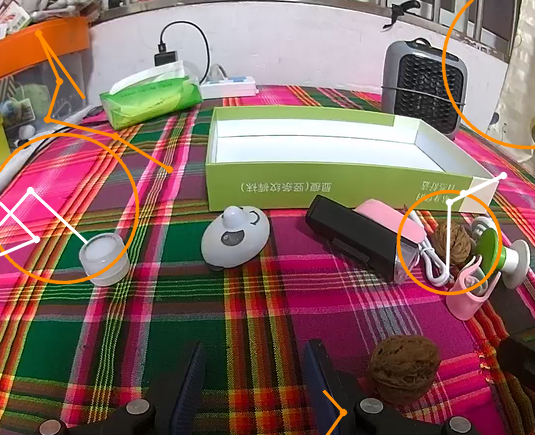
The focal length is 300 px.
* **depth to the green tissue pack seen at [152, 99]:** 38 centimetres.
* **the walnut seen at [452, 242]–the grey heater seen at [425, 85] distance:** 27 centimetres.
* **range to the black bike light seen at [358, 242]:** 15 centimetres.
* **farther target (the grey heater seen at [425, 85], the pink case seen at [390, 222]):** The grey heater.
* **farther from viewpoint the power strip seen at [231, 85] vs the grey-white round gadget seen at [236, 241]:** The power strip.
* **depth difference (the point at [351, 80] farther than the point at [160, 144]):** 32 centimetres.
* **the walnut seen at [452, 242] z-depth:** 16 centimetres.
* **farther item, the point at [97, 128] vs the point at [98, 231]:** The point at [97, 128].
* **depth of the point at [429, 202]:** 21 centimetres.
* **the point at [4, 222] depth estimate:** 20 centimetres.
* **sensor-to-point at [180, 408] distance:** 7 centimetres.
